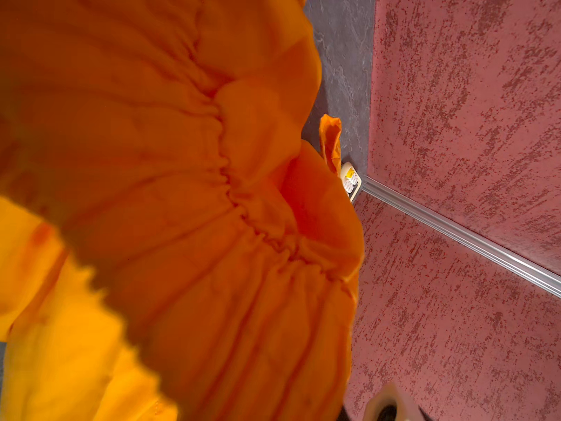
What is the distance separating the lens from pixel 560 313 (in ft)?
1.684

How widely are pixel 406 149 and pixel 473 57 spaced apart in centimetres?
23.3

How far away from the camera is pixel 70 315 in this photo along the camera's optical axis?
0.129 m

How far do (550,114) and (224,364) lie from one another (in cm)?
43.6

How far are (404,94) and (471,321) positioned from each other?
0.555m

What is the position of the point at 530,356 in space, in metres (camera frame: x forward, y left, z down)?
(0.508, -0.588, 0.321)

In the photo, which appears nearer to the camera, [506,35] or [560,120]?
[506,35]

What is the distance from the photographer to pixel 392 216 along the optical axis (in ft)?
2.325

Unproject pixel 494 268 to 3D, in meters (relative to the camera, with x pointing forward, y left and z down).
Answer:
(0.583, -0.571, 0.144)

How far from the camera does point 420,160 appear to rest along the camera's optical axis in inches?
19.89

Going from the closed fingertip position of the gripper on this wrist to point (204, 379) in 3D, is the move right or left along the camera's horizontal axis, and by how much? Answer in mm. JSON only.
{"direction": "left", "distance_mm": 29}

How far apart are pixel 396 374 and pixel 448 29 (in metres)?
0.374

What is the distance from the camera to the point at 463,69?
0.300 metres

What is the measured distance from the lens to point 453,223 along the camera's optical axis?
0.618 metres

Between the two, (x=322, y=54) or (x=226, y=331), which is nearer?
(x=226, y=331)

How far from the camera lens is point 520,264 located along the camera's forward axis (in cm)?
54.7

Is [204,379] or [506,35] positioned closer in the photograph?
[204,379]

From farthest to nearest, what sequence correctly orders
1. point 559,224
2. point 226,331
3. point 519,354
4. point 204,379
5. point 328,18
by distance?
point 519,354
point 559,224
point 328,18
point 226,331
point 204,379

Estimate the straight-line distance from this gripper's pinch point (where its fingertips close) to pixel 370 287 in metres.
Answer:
0.643

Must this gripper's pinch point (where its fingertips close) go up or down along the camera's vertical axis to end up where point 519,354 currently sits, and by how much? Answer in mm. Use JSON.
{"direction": "down", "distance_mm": 269}

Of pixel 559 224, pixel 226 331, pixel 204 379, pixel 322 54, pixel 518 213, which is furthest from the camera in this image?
pixel 518 213

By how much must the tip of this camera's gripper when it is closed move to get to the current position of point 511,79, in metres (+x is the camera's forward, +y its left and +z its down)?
(0.176, -0.282, -0.203)

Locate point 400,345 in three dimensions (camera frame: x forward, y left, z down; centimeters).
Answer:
(59.7, -31.7, 33.1)

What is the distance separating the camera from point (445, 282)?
2.001ft

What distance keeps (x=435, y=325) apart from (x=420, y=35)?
2.014ft

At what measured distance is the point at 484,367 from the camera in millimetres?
529

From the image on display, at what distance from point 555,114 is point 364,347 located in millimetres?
590
